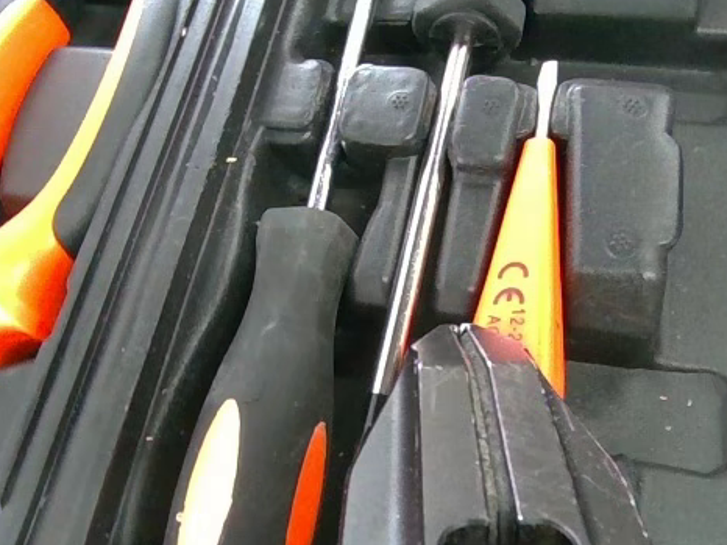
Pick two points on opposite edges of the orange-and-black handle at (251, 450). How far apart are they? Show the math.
Real size ≈ 2.3 cm
Edge pixels: (192, 437), (326, 467)
Size in pixels = √((326 - 192)² + (467 - 437)²) = 137 px
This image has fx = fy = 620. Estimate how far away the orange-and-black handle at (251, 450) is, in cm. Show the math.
Depth = focal length · real size / size in pixels = 620 · 2.3 / 137 = 10.4 cm
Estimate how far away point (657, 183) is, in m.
0.108
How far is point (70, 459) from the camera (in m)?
0.100
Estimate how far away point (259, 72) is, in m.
0.129
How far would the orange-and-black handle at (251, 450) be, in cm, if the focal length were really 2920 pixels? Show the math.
Depth = focal length · real size / size in pixels = 2920 · 2.3 / 137 = 49.0 cm
